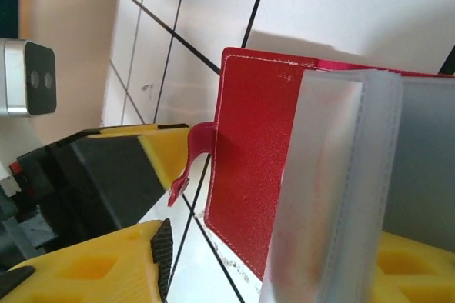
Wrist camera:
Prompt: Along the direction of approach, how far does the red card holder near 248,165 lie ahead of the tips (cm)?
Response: Still 5.6 centimetres.

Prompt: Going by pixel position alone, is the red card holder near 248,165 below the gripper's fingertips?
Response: No.

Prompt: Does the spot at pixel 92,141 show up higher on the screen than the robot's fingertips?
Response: Yes.

